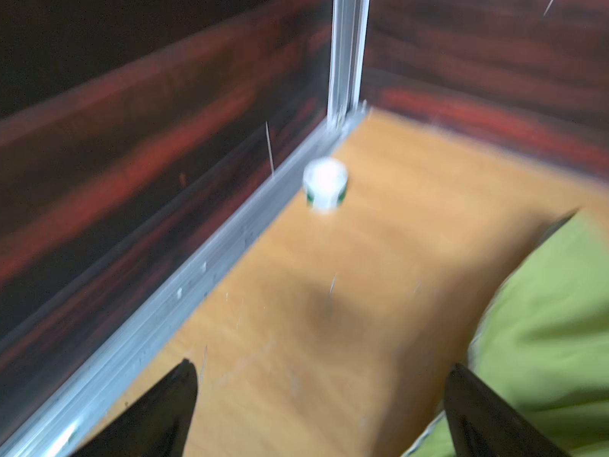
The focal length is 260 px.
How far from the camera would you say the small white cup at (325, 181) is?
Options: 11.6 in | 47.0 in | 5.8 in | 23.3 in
11.6 in
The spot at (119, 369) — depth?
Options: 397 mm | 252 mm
252 mm
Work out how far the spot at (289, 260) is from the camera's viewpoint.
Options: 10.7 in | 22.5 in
10.7 in
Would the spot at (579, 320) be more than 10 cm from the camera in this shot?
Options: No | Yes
Yes
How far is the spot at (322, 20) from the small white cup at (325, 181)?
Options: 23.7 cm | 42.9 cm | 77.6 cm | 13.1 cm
23.7 cm
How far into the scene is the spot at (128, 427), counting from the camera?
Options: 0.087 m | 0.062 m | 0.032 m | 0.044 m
0.062 m
